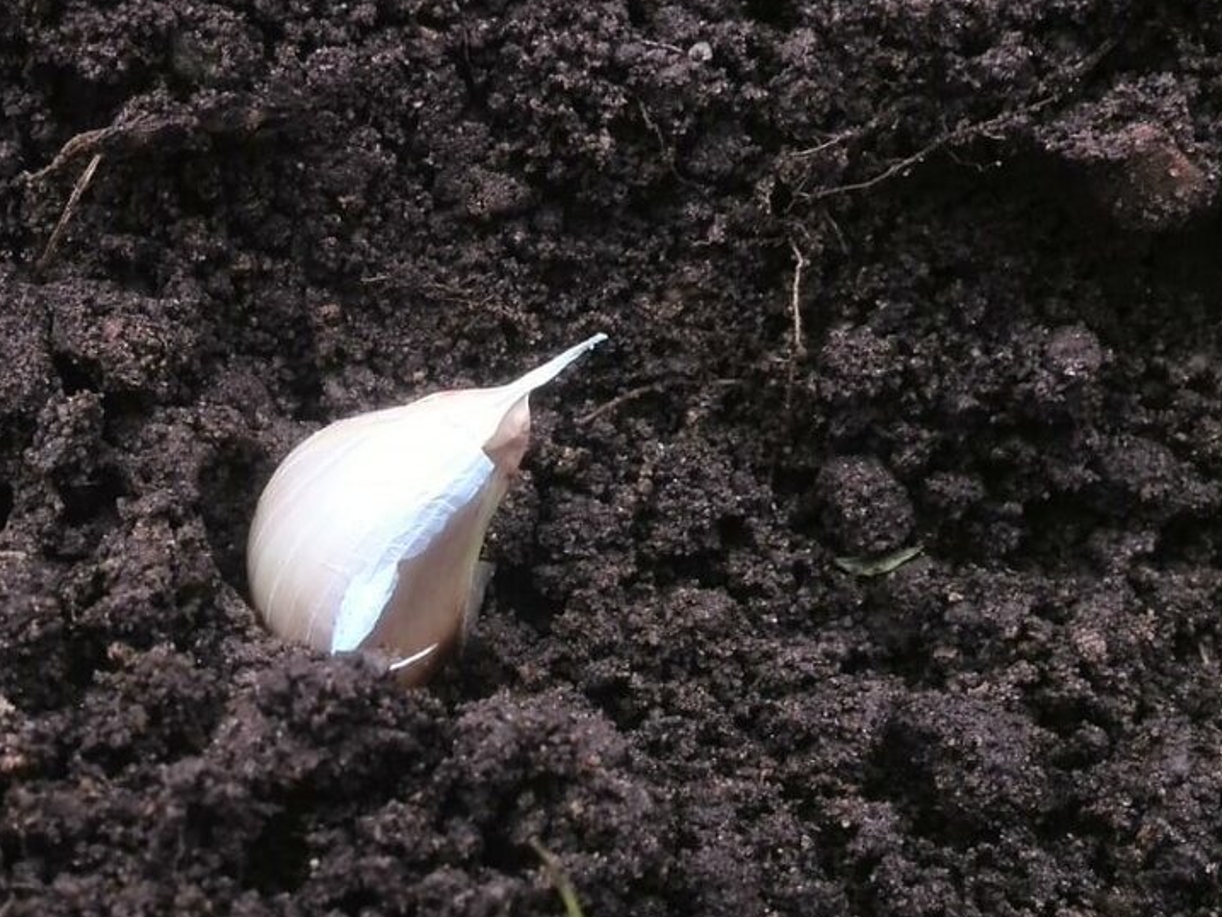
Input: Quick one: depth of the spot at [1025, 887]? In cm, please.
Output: Around 21.0cm.
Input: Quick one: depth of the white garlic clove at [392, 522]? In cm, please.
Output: Around 20.2cm.
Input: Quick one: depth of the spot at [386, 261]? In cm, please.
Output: Around 23.0cm.
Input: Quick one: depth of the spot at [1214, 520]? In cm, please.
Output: Around 23.1cm.
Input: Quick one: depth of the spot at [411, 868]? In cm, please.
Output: Around 19.4cm.
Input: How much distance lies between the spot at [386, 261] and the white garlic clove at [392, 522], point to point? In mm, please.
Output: Around 38mm.
